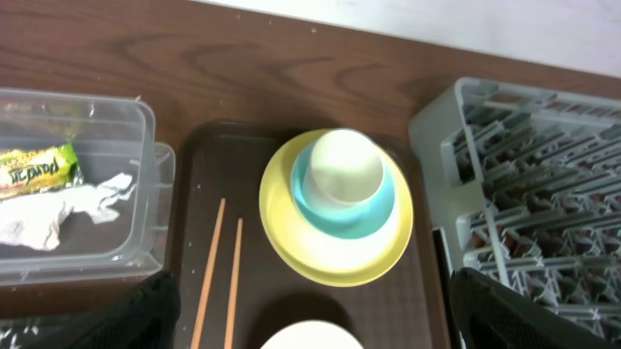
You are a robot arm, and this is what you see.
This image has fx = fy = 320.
How far ahead of your fingertips is the yellow-green snack wrapper at pixel (x=37, y=171), counting only the way the gripper faces?
197 mm
Camera view: the yellow-green snack wrapper at pixel (x=37, y=171) left or right of the gripper?
left
